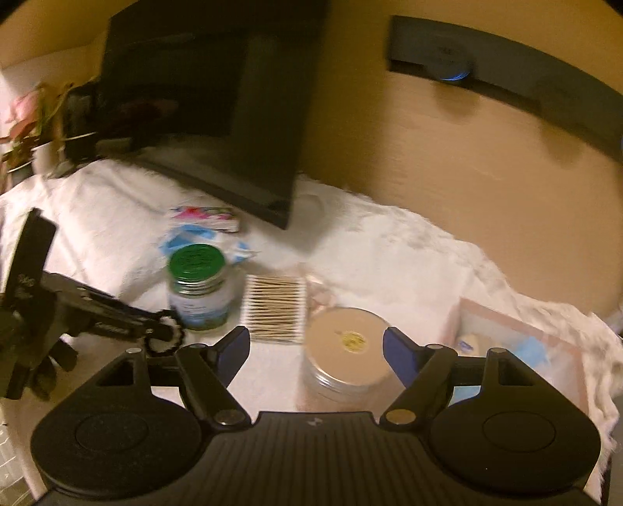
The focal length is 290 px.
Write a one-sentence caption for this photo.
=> A black gripper faces a white cloth-covered table with jars, cotton swabs, a tray and a dark screen on it.
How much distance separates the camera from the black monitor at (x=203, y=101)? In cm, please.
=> 34.3 centimeters.
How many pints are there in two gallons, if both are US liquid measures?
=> There are 16 US liquid pints in two US gallons.
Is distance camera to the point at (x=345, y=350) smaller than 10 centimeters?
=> No.
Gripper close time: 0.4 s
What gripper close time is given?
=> The gripper close time is 0.4 s.
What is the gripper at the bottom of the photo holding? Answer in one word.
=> Nothing
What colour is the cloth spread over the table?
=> White or off-white
